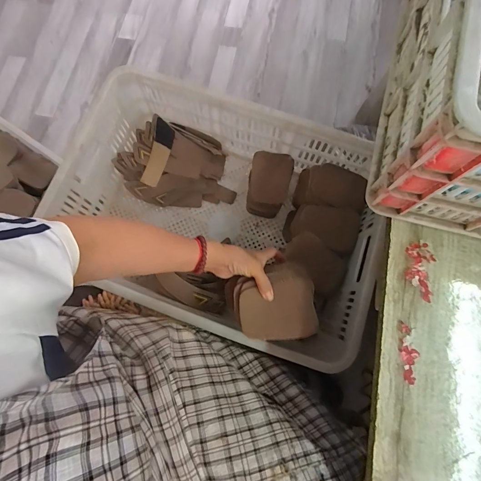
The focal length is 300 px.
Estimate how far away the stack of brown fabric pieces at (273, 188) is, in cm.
69.3
